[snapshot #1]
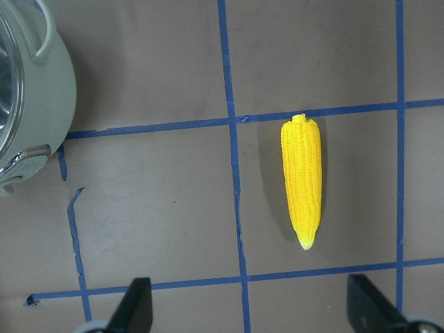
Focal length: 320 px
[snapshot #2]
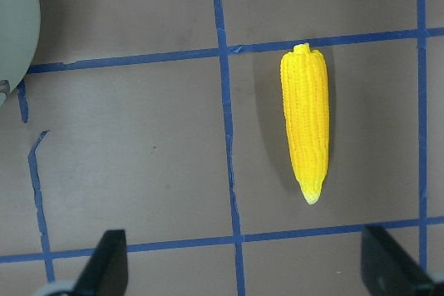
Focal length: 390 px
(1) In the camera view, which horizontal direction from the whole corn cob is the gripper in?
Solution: left
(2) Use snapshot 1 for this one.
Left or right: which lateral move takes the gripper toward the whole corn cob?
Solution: right
